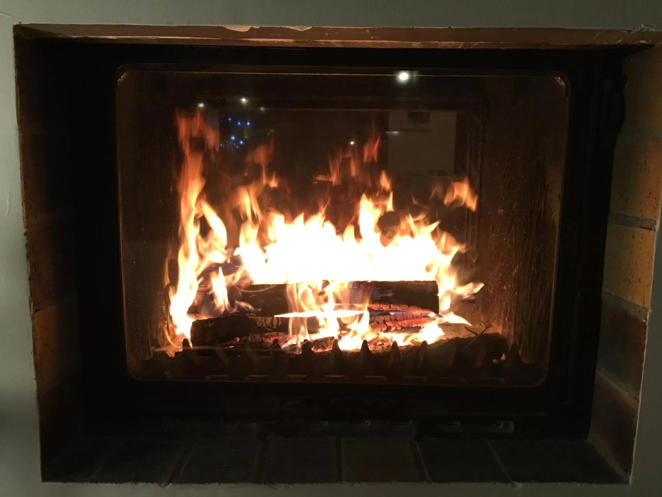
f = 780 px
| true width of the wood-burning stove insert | 690 mm |
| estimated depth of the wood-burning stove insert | 1033 mm |
